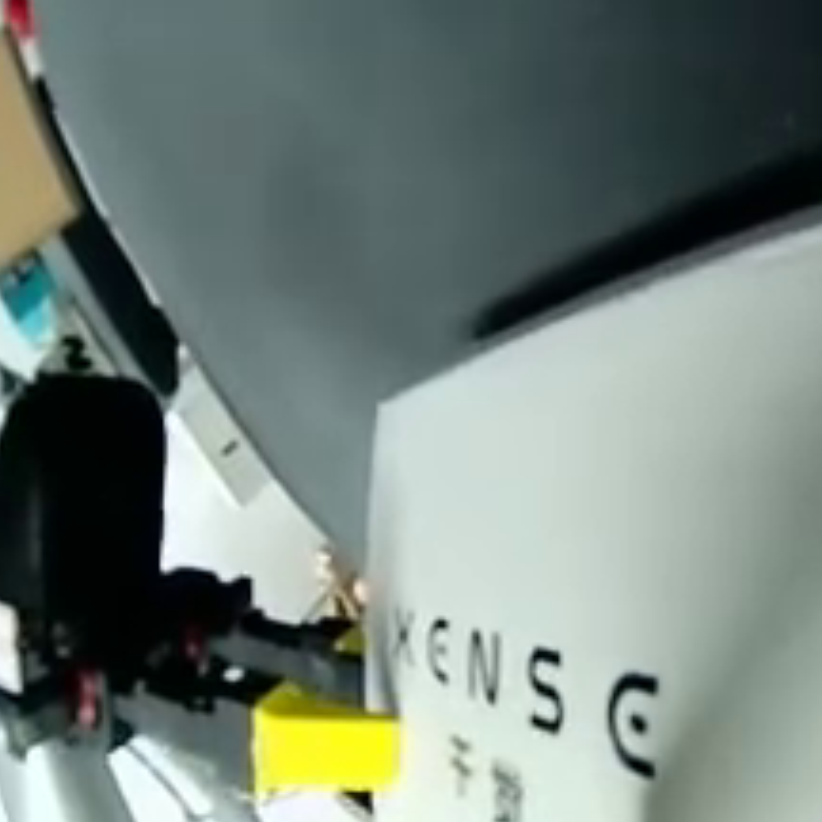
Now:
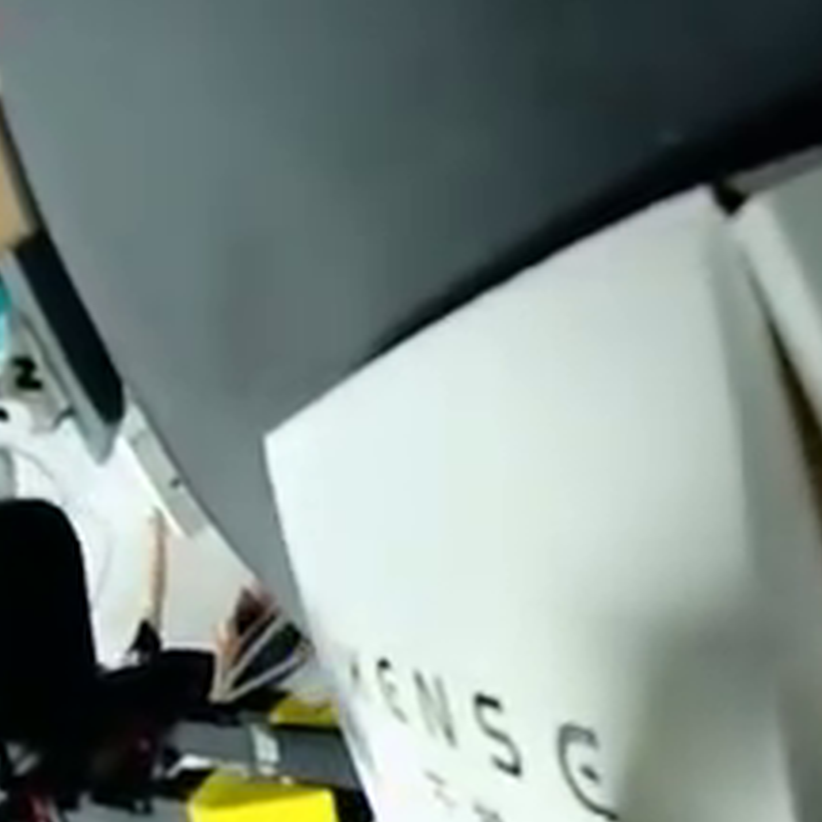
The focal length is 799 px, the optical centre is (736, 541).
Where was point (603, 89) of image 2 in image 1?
[723, 82]
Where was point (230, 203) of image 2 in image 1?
[318, 179]
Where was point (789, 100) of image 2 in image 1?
out of view
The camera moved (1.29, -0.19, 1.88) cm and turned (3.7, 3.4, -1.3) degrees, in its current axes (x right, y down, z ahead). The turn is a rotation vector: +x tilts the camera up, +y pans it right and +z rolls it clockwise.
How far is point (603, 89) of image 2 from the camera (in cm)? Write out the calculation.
In image 1: (723, 82)
Lens distortion: too large to triangulate
Estimated depth: about 11.0 cm
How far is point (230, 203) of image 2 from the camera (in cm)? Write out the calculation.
In image 1: (318, 179)
Lens distortion: too large to triangulate
Estimated depth: about 21.1 cm
